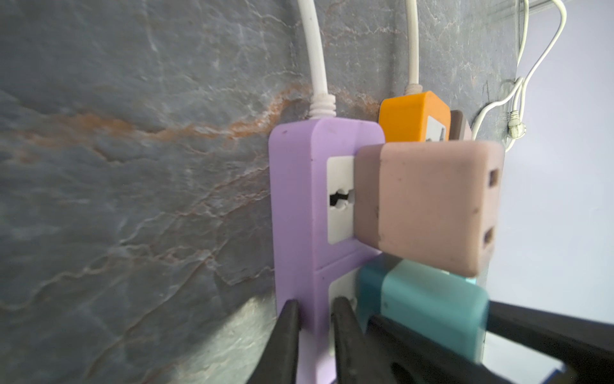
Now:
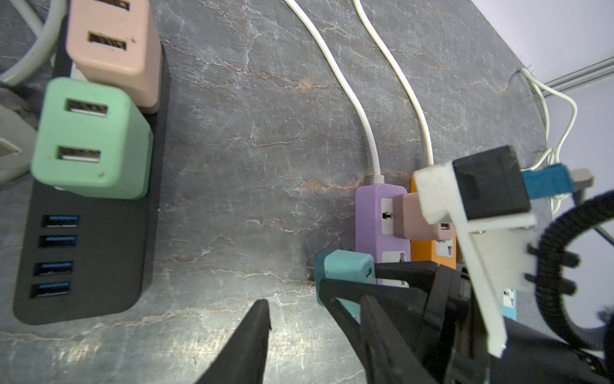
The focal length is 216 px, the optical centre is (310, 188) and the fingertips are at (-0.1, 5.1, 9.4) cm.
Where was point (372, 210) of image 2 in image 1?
[305, 192]
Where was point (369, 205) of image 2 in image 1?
[298, 179]
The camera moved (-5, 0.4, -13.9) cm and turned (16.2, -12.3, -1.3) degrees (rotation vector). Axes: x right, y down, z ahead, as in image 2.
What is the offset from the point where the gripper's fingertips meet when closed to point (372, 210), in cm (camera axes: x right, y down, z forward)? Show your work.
In image 1: (305, 192)
Lens distortion: small
With the camera's turn undone = (305, 192) rotated by (-16.2, 12.3, 1.3) degrees = (352, 256)
Shift in y = 256 - 210 = 46 px
Pixels from centre = 256 - 188 = 68 px
Depth = (focal length * move down - pixels from centre * move ahead) / shift = (216 * 0.4 - 68 * (-13.9)) / 46 = (86.4 - (-945.2)) / 46 = 1031.6 / 46 = 22.4 cm
Right of the camera ≈ 6.4 cm
Down from the camera ≈ 2.1 cm
Offset = (right, down, depth) - fingertips = (6.4, 2.1, 22.4) - (-0.1, 5.1, 9.4) = (6.5, -3.0, 13.0) cm
Between the fingers? no
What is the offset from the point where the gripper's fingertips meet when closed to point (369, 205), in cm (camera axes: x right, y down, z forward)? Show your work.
In image 1: (298, 179)
Lens distortion: small
With the camera's turn undone = (298, 179) rotated by (-16.2, 12.3, 1.3) degrees = (345, 242)
Shift in y = 242 - 205 = 37 px
Pixels from centre = 242 - 188 = 54 px
Depth = (focal length * move down - pixels from centre * move ahead) / shift = (216 * 0.4 - 54 * (-13.9)) / 37 = (86.4 - (-750.6)) / 37 = 837 / 37 = 22.6 cm
Right of the camera ≈ 6.1 cm
Down from the camera ≈ 1.6 cm
Offset = (right, down, depth) - fingertips = (6.1, 1.6, 22.6) - (-0.1, 5.1, 9.4) = (6.2, -3.5, 13.2) cm
Between the fingers? no
